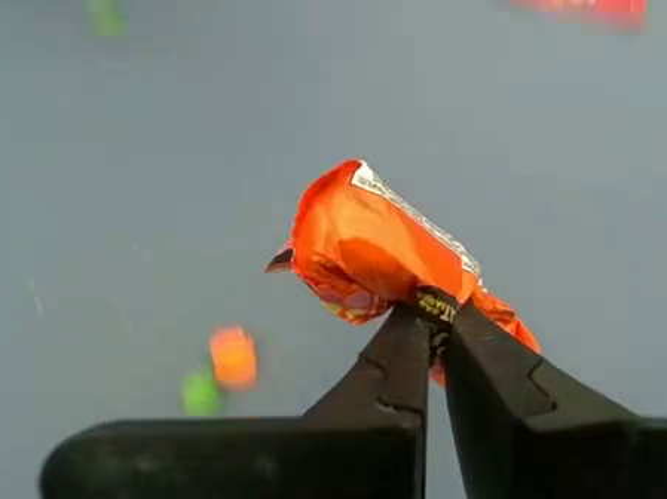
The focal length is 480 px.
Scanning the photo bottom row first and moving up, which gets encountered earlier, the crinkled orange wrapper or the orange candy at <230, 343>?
the orange candy

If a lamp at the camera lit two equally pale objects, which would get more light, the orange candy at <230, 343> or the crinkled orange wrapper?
the crinkled orange wrapper

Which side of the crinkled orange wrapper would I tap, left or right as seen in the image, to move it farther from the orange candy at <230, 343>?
left

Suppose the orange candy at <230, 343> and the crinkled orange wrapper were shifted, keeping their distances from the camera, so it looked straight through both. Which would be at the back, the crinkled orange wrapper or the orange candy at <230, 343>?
the orange candy

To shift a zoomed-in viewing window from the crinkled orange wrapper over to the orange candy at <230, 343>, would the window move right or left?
left

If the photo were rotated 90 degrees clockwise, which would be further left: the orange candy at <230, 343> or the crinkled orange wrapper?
the orange candy

